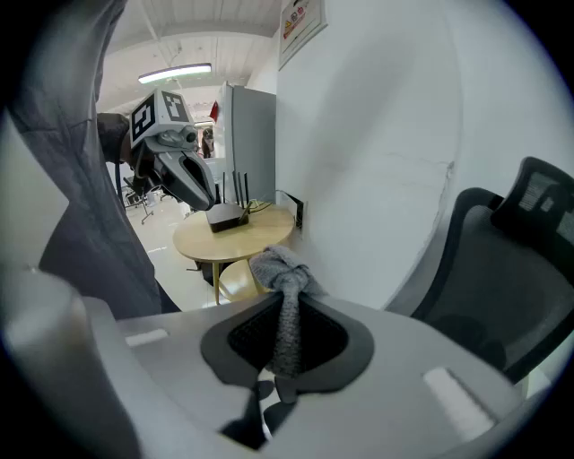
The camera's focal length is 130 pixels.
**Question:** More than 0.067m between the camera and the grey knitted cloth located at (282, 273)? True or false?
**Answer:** True.

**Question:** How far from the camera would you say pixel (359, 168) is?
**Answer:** 0.350m.

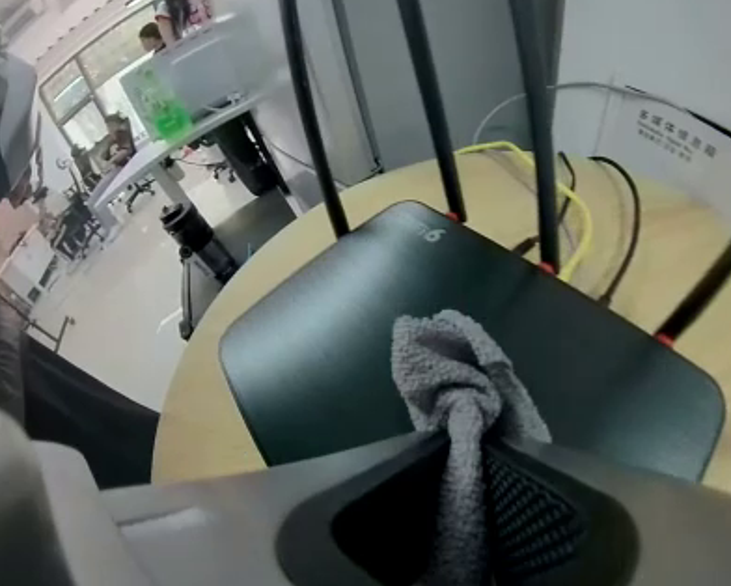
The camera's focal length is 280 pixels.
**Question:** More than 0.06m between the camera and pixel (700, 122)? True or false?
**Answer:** True.

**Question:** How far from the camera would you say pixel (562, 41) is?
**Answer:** 0.241m.

